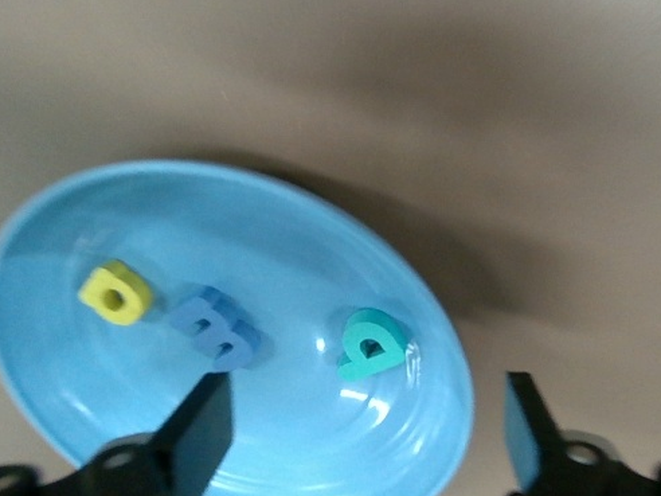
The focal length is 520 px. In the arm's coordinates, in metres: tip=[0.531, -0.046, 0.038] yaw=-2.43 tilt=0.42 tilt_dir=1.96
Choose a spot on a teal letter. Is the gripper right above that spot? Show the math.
Teal letter: pixel (370, 344)
Where the gripper would land: (389, 303)
Offset right in the picture ~ -0.009 m
Offset up in the picture ~ -0.023 m
Picture right, in the arm's axes = (cos(yaw), sin(yaw)) = (cos(-2.43), sin(-2.43)) = (-0.757, -0.653)
Picture up, in the arm's axes = (-sin(yaw), cos(yaw)) = (0.653, -0.757)
Move = offset right * picture right + offset up * picture up = -0.009 * (-0.757, -0.653) + (-0.023) * (0.653, -0.757) = (-0.008, 0.023) m
New position = tip + move = (0.531, -0.046) + (-0.008, 0.023) = (0.523, -0.023) m
Distance to move = sqrt((-0.008)**2 + 0.023**2) = 0.024 m
Lined up (within 0.02 m)? 0.024 >= 0.02, so no
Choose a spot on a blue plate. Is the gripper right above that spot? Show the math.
Blue plate: pixel (104, 226)
Where the gripper would land: (389, 303)
Offset right in the picture ~ -0.112 m
Offset up in the picture ~ 0.028 m
Picture right, in the arm's axes = (cos(yaw), sin(yaw)) = (cos(-2.43), sin(-2.43)) = (-0.757, -0.653)
Picture up, in the arm's axes = (-sin(yaw), cos(yaw)) = (0.653, -0.757)
Move = offset right * picture right + offset up * picture up = -0.112 * (-0.757, -0.653) + 0.028 * (0.653, -0.757) = (0.103, 0.052) m
New position = tip + move = (0.531, -0.046) + (0.103, 0.052) = (0.634, 0.006) m
Distance to move = sqrt(0.103**2 + 0.052**2) = 0.115 m
Lined up (within 0.02 m)? 0.115 >= 0.02, so no
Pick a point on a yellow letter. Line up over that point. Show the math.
Yellow letter: pixel (114, 293)
Where the gripper would land: (389, 303)
Offset right in the picture ~ -0.119 m
Offset up in the picture ~ -0.006 m
Picture right, in the arm's axes = (cos(yaw), sin(yaw)) = (cos(-2.43), sin(-2.43)) = (-0.757, -0.653)
Picture up, in the arm's axes = (-sin(yaw), cos(yaw)) = (0.653, -0.757)
Move = offset right * picture right + offset up * picture up = -0.119 * (-0.757, -0.653) + (-0.006) * (0.653, -0.757) = (0.086, 0.082) m
New position = tip + move = (0.531, -0.046) + (0.086, 0.082) = (0.617, 0.036) m
Distance to move = sqrt(0.086**2 + 0.082**2) = 0.119 m
Lined up before the move (within 0.02 m)? 0.119 >= 0.02, so no
